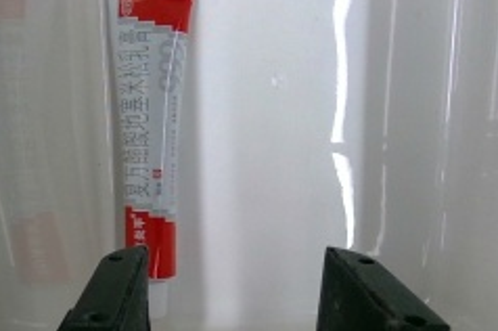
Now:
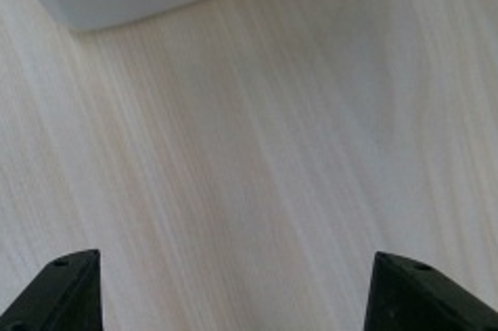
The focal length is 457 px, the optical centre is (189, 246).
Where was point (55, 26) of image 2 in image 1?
hidden
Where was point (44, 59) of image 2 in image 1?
hidden
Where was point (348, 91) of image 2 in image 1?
out of view
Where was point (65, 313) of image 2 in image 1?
on the gripper
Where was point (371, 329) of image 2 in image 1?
on the gripper
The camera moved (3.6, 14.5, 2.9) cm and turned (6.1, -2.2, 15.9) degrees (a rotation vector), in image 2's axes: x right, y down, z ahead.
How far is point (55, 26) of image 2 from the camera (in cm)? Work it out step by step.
In image 1: hidden, so can't triangulate
Depth ~ 18.2 cm
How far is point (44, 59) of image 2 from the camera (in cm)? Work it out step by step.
In image 1: hidden, so can't triangulate
Depth ~ 18.3 cm
